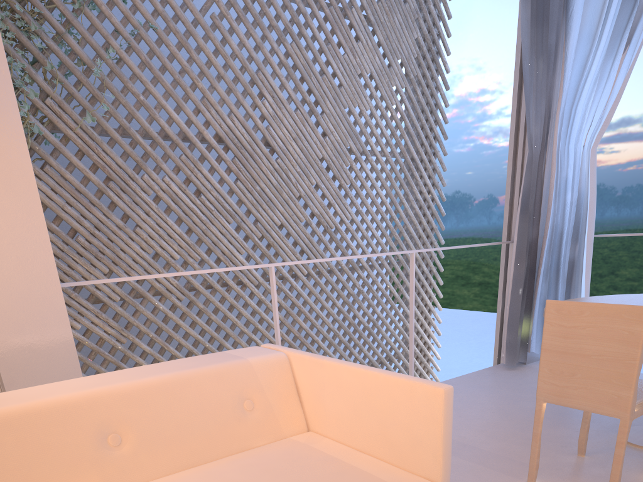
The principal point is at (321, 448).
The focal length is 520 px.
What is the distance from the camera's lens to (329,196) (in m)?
3.47

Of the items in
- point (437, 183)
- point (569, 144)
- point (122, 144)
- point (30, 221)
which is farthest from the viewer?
point (437, 183)

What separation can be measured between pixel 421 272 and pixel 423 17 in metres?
1.78

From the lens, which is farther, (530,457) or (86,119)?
(86,119)

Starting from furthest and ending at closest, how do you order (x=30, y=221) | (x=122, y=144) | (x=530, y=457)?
(x=122, y=144) > (x=530, y=457) > (x=30, y=221)

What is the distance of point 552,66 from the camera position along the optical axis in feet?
5.73

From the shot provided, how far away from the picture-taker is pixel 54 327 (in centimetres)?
107

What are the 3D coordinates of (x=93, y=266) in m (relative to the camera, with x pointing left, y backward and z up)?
(1.15, -2.62, 0.92)

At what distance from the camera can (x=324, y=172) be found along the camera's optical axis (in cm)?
340

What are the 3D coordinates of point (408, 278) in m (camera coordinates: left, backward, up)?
(-0.73, -4.34, 1.43)

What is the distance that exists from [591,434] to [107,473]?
49.3 inches

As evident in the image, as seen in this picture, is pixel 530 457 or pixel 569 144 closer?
pixel 530 457

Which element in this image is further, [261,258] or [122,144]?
[261,258]

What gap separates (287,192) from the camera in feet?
10.6

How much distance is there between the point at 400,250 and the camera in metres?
4.18

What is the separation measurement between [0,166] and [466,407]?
1.36 metres

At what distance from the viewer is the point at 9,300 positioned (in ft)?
3.30

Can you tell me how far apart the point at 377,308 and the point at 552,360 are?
3154 mm

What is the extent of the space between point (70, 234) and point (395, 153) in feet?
8.10

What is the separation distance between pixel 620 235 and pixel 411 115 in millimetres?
2598

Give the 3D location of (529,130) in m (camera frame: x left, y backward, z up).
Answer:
(-0.71, -1.77, 1.09)

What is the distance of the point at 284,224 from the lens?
3.29 metres

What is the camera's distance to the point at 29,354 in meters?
1.05
